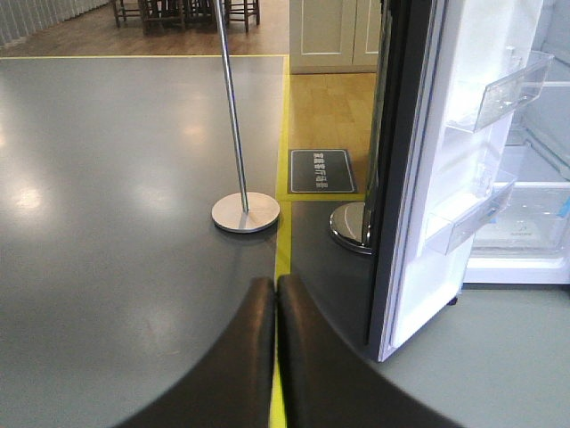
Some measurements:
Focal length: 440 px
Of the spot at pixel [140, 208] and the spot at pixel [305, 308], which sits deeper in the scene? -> spot at pixel [140, 208]
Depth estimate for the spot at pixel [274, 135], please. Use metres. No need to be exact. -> 2.5
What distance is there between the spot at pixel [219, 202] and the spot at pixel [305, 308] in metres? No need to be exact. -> 1.7
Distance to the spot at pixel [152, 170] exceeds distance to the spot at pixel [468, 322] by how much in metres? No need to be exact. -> 0.9
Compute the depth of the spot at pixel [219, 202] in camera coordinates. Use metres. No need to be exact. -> 1.8
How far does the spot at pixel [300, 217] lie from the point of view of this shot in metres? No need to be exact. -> 1.8
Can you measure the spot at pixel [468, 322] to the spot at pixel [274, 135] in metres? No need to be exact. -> 1.5
